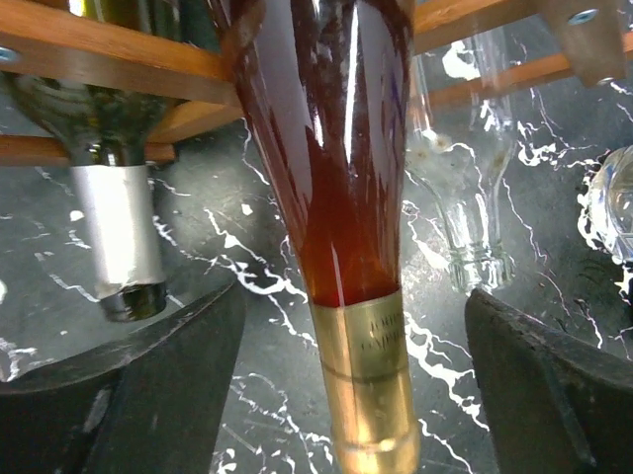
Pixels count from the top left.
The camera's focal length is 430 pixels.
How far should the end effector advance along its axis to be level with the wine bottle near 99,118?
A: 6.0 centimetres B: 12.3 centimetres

A

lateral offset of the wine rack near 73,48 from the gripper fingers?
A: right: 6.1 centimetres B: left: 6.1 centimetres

B

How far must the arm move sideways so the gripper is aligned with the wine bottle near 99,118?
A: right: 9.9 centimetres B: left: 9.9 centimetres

B

